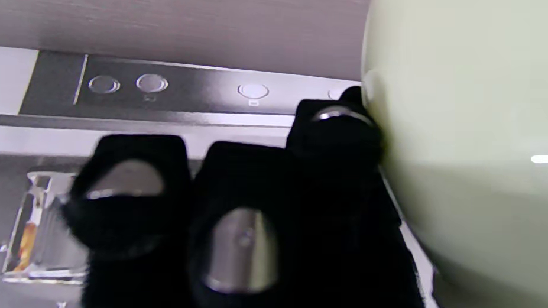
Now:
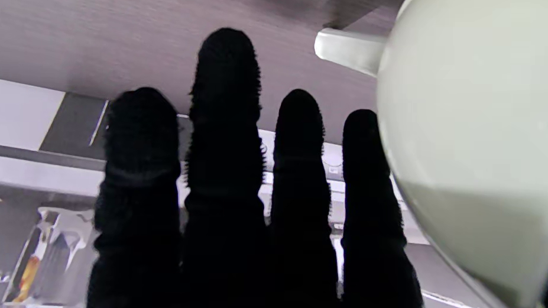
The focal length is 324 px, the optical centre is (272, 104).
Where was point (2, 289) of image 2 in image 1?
[0, 259]
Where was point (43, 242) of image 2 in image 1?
[38, 208]
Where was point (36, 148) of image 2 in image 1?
[15, 112]
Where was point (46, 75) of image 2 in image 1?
[9, 28]
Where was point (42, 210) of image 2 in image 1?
[32, 176]
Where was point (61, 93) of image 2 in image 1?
[34, 52]
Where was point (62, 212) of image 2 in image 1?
[54, 175]
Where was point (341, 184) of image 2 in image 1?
hidden
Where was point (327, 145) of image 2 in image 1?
[331, 82]
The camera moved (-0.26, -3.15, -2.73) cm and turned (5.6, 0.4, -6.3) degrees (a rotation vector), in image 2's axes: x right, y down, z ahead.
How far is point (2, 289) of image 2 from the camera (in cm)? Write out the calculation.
Same point in image 1: (0, 259)
Lens distortion: too large to triangulate
Estimated depth ≈ 25.2 cm
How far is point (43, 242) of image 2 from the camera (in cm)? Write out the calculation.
Same point in image 1: (38, 208)
Lens distortion: small
Corrected for the turn = (38, 208) rotated by (-5.6, -0.4, 6.3) degrees = (14, 217)
Parallax in x = 14 − 43 = -29 px
Pixels from centre = 14 − 272 = -258 px
Depth = (focal length × move right − pixels from centre × move ahead) ÷ parallax = (324 × (-0.26) − (-258) × (-2.73)) ÷ (-29) = (-84.24 − 704.34) ÷ (-29) = -788.58 ÷ (-29) = 27.2 cm
